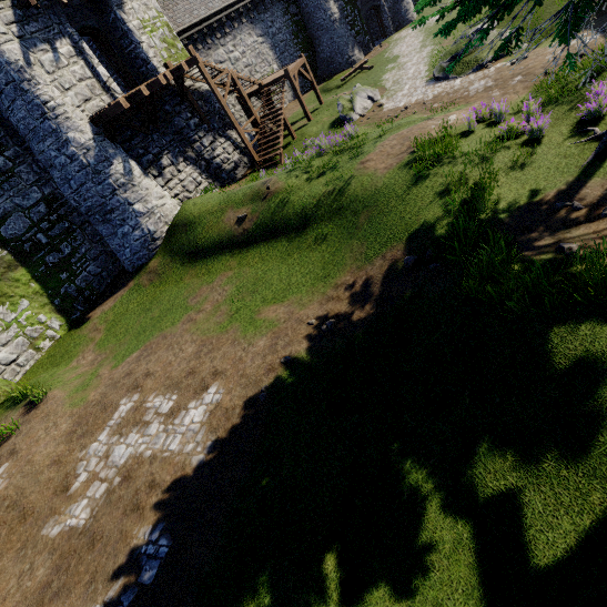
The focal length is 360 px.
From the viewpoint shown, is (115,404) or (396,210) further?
(115,404)

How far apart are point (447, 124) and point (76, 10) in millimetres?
16756

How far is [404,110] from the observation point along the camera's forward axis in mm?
17128

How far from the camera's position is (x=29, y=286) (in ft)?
49.5

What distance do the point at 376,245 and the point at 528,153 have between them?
14.1 ft

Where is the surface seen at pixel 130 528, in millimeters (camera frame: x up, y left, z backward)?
(-4277, 3282, -7065)

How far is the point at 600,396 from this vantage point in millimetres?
4292

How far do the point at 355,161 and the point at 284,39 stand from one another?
74.4 feet

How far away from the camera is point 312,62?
3100 centimetres

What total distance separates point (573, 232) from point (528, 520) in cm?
508

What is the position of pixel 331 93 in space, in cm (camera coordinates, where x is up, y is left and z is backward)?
(1636, -219, -2712)

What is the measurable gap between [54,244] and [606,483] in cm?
1929

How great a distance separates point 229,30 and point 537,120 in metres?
23.9

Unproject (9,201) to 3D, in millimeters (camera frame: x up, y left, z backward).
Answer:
(4146, 11802, -14844)

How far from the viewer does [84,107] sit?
579 inches

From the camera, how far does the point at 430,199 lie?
8.98 m

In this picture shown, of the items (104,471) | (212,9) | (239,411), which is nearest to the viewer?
(239,411)

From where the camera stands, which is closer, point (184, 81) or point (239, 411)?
point (239, 411)

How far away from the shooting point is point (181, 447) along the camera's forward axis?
8040 mm

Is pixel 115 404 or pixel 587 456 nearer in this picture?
pixel 587 456

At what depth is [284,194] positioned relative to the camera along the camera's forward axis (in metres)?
13.6

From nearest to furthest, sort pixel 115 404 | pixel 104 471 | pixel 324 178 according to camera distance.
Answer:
1. pixel 104 471
2. pixel 115 404
3. pixel 324 178

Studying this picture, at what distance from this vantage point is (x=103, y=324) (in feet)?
50.5
